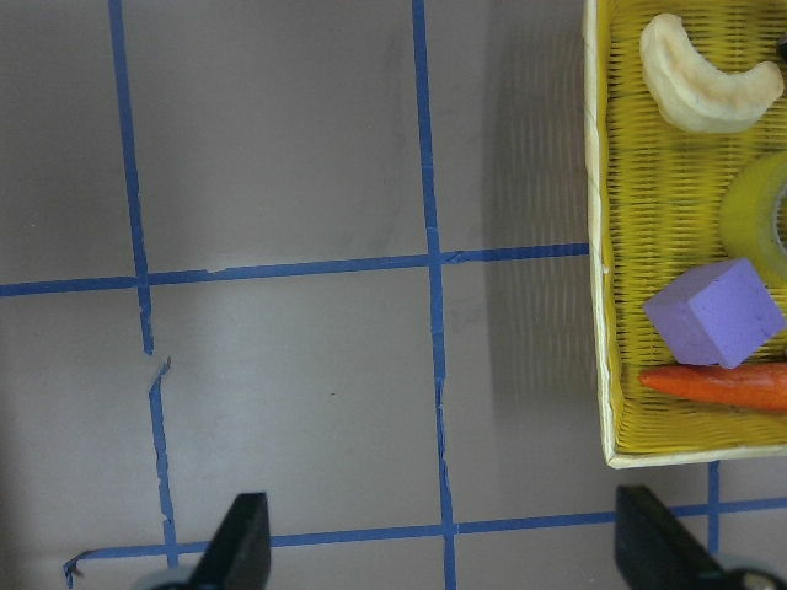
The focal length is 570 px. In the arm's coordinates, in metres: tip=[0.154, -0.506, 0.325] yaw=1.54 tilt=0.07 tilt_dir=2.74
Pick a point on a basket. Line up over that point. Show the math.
Basket: pixel (659, 178)
Going straight down, the gripper lands at: (404, 350)
Error right in the picture ≈ 0.212 m
Error up in the picture ≈ 0.138 m
Picture right, in the arm's axes = (cos(yaw), sin(yaw)) = (cos(1.54), sin(1.54)) = (0.031, 1.000)
Picture up, in the arm's axes = (-sin(yaw), cos(yaw)) = (-1.000, 0.031)
Move = error right * picture right + error up * picture up = 0.212 * (0.031, 1.000) + 0.138 * (-1.000, 0.031) = (-0.131, 0.216) m
New position = tip + move = (0.154, -0.506) + (-0.131, 0.216) = (0.023, -0.290) m
Distance to move = sqrt((-0.131)^2 + 0.216^2) = 0.253 m
Lined up before the move (within 0.02 m)? 0.253 >= 0.02, so no
